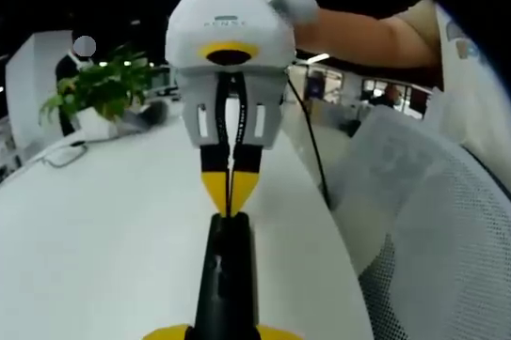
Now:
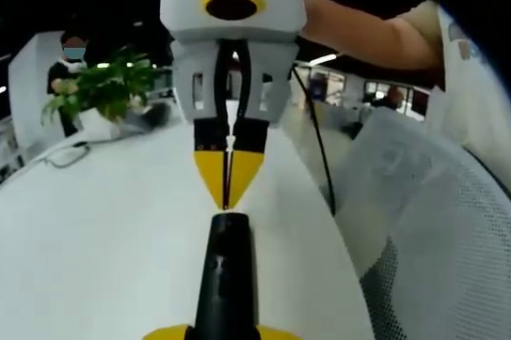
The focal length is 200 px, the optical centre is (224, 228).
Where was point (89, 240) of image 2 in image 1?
[88, 240]
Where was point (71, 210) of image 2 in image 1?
[70, 210]
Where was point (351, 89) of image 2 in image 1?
[349, 87]
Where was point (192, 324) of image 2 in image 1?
[192, 324]
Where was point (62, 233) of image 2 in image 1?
[61, 233]
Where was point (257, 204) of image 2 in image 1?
[256, 204]
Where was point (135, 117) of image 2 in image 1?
[132, 116]
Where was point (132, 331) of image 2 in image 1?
[132, 330]
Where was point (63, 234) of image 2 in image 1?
[62, 234]
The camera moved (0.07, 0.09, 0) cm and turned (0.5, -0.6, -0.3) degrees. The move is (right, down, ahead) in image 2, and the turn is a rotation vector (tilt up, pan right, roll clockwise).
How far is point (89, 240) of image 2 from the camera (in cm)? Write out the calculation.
In image 1: (88, 240)
Lens distortion: too large to triangulate
Estimated depth: about 19.1 cm
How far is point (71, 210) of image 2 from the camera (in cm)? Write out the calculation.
In image 1: (70, 210)
Lens distortion: too large to triangulate
Estimated depth: about 23.8 cm
